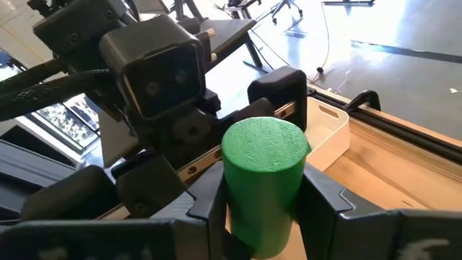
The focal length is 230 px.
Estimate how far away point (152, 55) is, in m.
0.120
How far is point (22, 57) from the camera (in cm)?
242.2
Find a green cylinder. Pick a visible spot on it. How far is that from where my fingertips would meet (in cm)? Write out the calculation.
Where the fingertips would meet: pixel (258, 170), depth ≈ 10.9 cm
Green cylinder: pixel (265, 145), depth ≈ 7.8 cm
Ahead = object depth − fingertip depth = 7.8 − 10.9 = -3.1 cm
Right of the fingertips ≈ -0.1 cm
Down from the fingertips ≈ -1.3 cm
Straight-line distance = √(ahead² + right² + down²) = √((-3.1)² + (-0.1)² + (-1.3)²) = 3.4 cm
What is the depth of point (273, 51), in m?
2.837
